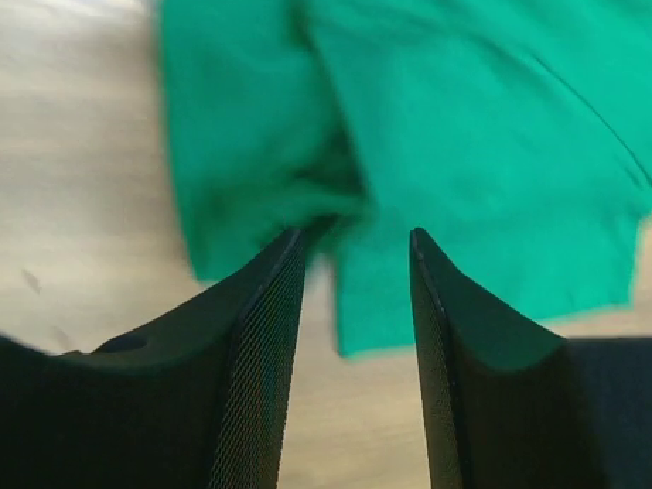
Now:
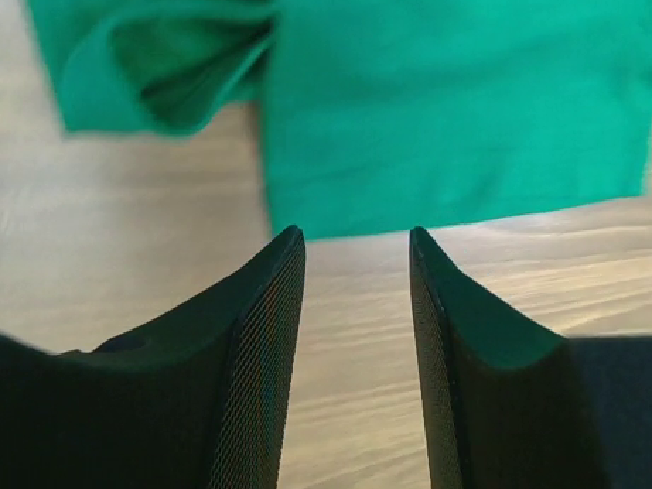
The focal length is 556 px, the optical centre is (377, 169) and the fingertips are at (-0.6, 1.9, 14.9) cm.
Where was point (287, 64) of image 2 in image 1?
[363, 226]
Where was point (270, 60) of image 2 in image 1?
[351, 223]
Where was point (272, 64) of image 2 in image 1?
[351, 226]
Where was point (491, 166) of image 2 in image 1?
[512, 290]
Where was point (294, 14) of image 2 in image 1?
[371, 191]
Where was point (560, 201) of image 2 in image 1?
[563, 311]
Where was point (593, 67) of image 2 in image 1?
[588, 211]
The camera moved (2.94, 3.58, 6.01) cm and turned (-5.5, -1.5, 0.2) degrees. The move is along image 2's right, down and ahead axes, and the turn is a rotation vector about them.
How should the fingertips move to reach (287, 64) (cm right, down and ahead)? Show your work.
Match in image 1: (363, 226)
Lens distortion: small
Corrected for the turn = (363, 226) rotated by (5.5, 1.5, -0.2) degrees = (378, 172)
Parallax in y = 172 - 64 = 108 px
Pixels from centre = 172 - 169 = 3 px
Depth = (focal length * move down - pixels from centre * move ahead) / parallax = (556 * 3.58 - 3 * 6.01) / 108 = (1990.48 - 18.03) / 108 = 1972.45 / 108 = 18.3 cm
Right of the camera = (x - centre x) * depth / focal length = (287 - 377) * 18.3 / 556 = -3.0 cm
Down from the camera = (y - centre y) * depth / focal length = (64 - 169) * 18.3 / 556 = -3.5 cm
Offset = (right, down, depth) - fingertips = (-3.0, -3.5, 18.3) - (-0.6, 1.9, 14.9) = (-2.4, -5.4, 3.4) cm
Between the fingers? no
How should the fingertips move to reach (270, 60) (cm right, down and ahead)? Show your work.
Match in image 1: (351, 223)
Lens distortion: small
Corrected for the turn = (351, 223) rotated by (5.5, 1.5, -0.2) degrees = (366, 169)
Parallax in y = 169 - 60 = 109 px
Pixels from centre = 169 - 169 = 0 px
Depth = (focal length * move down - pixels from centre * move ahead) / parallax = (556 * 3.58 - 0 * 6.01) / 109 = (1990.48 - 0) / 109 = 1990.48 / 109 = 18.3 cm
Right of the camera = (x - centre x) * depth / focal length = (270 - 377) * 18.3 / 556 = -3.5 cm
Down from the camera = (y - centre y) * depth / focal length = (60 - 169) * 18.3 / 556 = -3.6 cm
Offset = (right, down, depth) - fingertips = (-3.5, -3.6, 18.3) - (-0.6, 1.9, 14.9) = (-2.9, -5.5, 3.4) cm
Between the fingers? no
